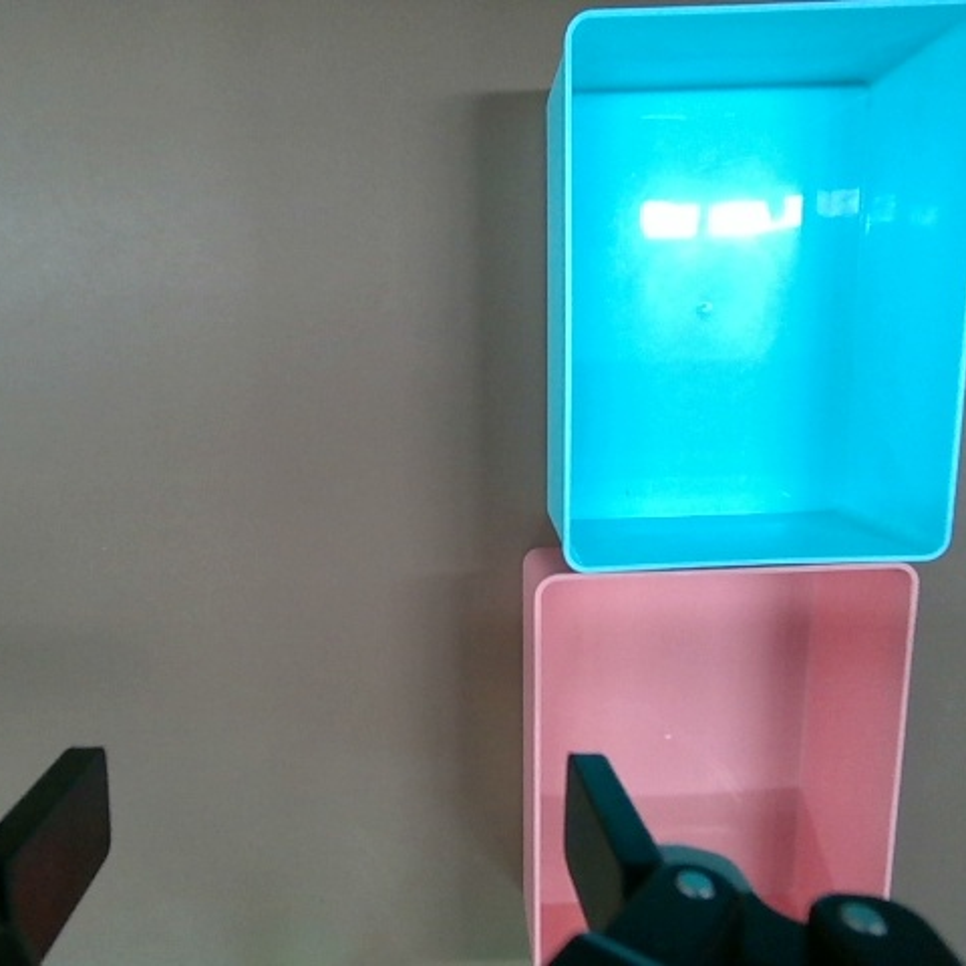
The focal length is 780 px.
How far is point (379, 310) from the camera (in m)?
0.55
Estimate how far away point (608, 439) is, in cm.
56.5
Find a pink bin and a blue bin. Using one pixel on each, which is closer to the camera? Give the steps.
Pink bin: pixel (741, 695), depth ≈ 59.4 cm
Blue bin: pixel (767, 170), depth ≈ 53.1 cm
Compare the depths: 53.1 < 59.4
Closer: blue bin
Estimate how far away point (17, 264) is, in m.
0.54
